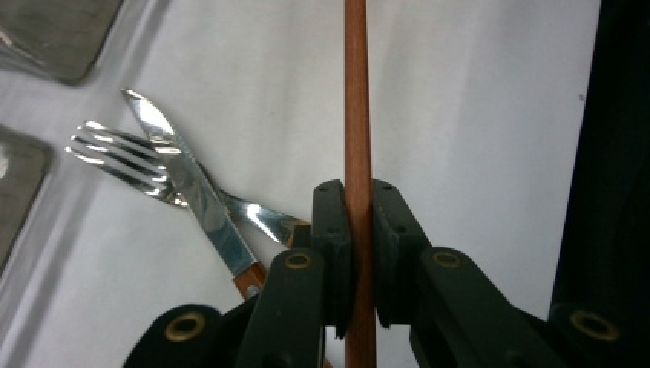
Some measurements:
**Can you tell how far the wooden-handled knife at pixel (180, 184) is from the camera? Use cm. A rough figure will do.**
approximately 15 centimeters

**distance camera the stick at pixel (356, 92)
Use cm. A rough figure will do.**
approximately 10 centimeters

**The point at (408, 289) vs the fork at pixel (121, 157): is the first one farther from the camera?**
no

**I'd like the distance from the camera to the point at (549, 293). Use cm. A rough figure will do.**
approximately 14 centimeters

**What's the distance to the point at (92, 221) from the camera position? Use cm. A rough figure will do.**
approximately 15 centimeters

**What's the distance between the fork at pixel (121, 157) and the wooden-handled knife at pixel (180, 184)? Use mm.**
approximately 32 millimeters

